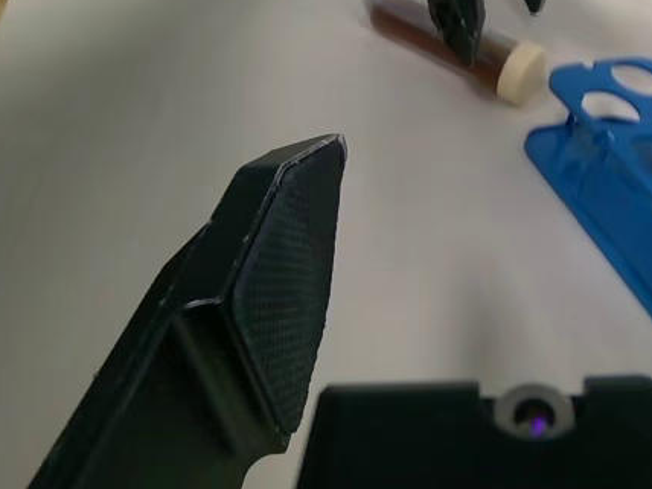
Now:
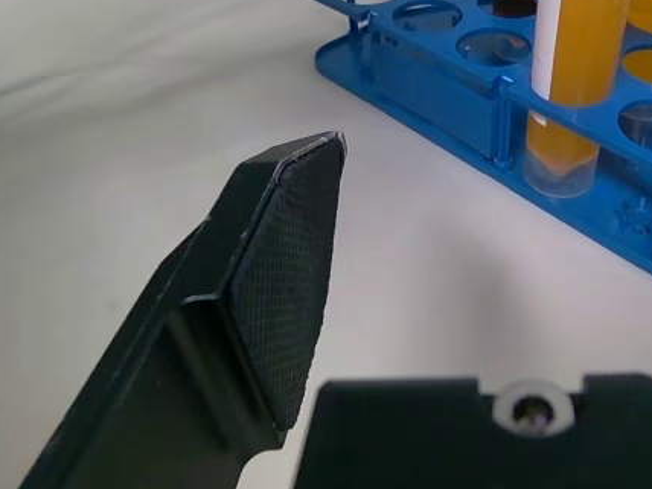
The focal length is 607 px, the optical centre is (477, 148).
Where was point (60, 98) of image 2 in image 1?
[302, 94]
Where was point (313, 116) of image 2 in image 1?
[511, 198]
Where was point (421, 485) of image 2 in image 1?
on the gripper
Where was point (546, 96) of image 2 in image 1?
out of view
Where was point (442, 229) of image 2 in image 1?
[606, 369]
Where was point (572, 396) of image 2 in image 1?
on the gripper
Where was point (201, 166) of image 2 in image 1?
[405, 212]
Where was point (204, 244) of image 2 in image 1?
on the gripper
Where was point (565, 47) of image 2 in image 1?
out of view
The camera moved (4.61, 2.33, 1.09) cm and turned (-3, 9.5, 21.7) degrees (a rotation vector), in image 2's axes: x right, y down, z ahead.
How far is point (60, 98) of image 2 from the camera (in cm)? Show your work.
Match in image 1: (302, 94)
Lens distortion: too large to triangulate
Depth by eye ≈ 26.0 cm
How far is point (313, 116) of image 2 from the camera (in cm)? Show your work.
Match in image 1: (511, 198)
Lens distortion: small
With the camera's turn undone = (511, 198) rotated by (3, -9.5, -21.7) degrees = (423, 170)
Parallax in x = 423 - 313 = 110 px
Pixels from centre = 423 - 477 = -54 px
Depth = (focal length · move right - pixels from centre · move ahead) / parallax = (607 · 4.61 - (-54) · 1.09) / 110 = (2798.27 - (-58.86)) / 110 = 2857.13 / 110 = 26.0 cm
